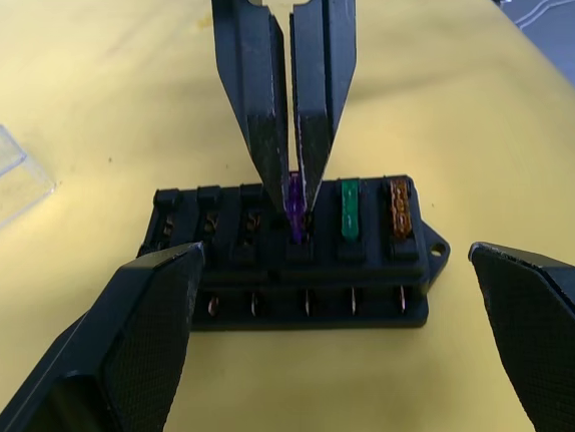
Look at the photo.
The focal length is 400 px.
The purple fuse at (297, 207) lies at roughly 12 cm from the camera.
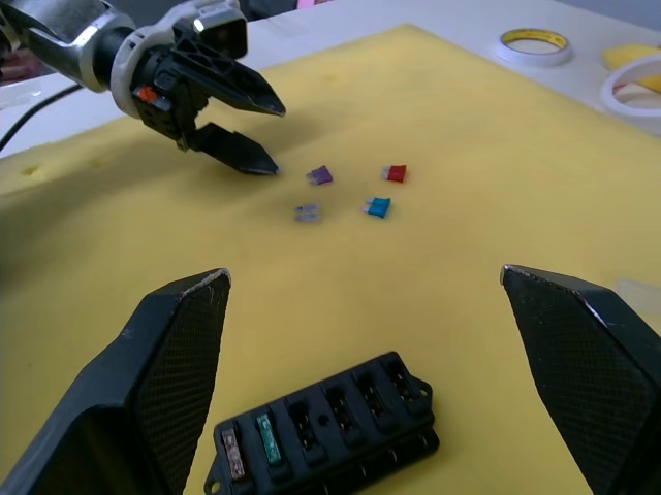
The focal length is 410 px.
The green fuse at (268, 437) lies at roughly 16 cm from the camera.
